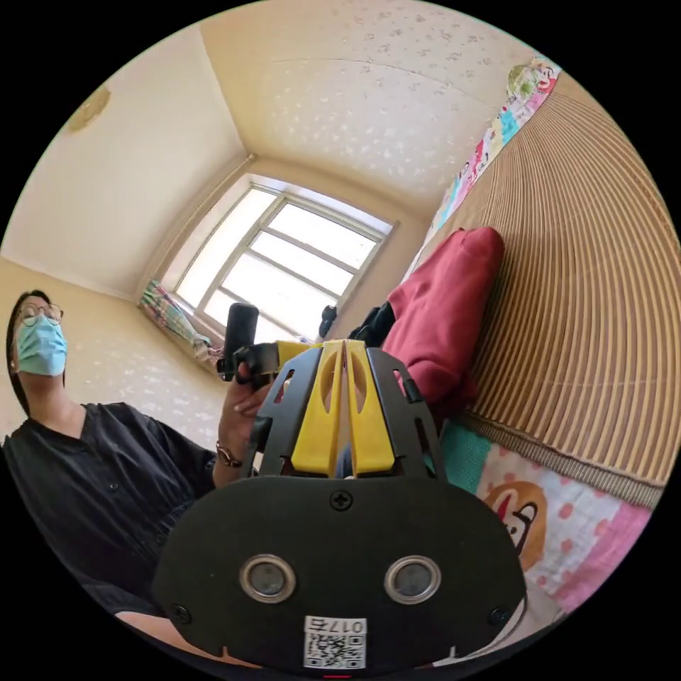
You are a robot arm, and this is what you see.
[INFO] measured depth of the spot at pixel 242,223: 2.1 metres
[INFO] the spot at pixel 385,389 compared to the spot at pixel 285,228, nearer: the spot at pixel 385,389
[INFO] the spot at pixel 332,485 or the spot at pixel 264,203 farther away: the spot at pixel 264,203
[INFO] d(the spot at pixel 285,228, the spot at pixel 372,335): 2.0 metres
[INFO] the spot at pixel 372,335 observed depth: 0.8 metres
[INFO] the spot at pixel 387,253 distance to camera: 1.7 metres
